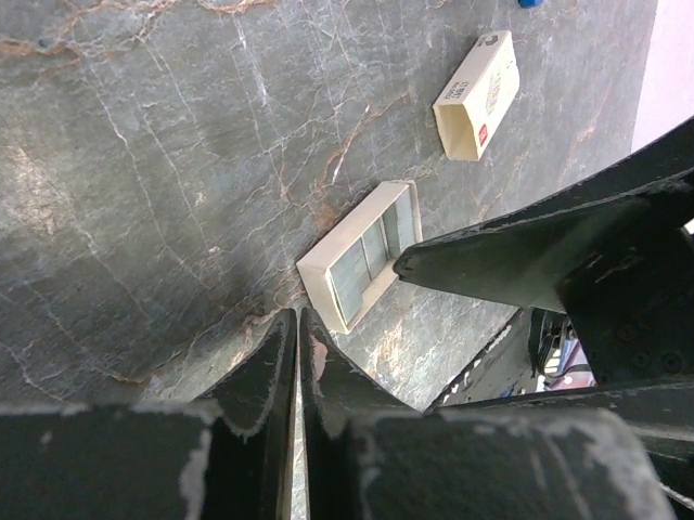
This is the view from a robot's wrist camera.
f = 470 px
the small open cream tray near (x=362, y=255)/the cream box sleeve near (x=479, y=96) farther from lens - the cream box sleeve
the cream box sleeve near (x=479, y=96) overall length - 60 mm
